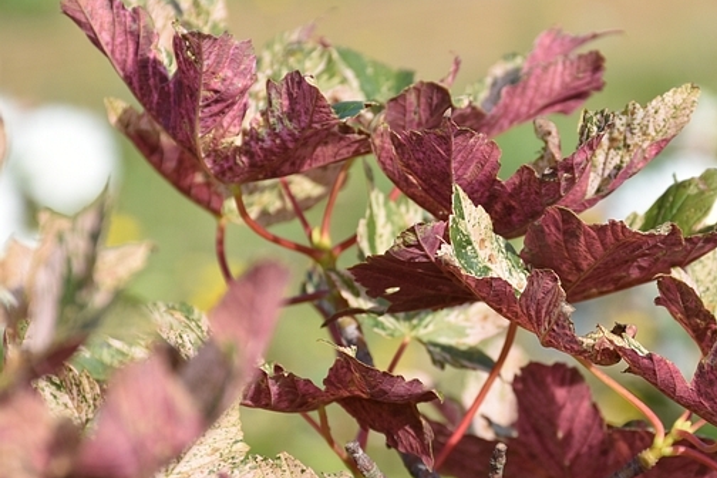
Input: The purple leaf at pixel x=212, y=97 is how far from the camera (centimeters)?
Output: approx. 57.7 cm
Input: How far does the lobed leaf at pixel x=588, y=460 sit from the purple leaf at pixel x=212, y=97 (centimeters)?
Output: approx. 21.0 cm
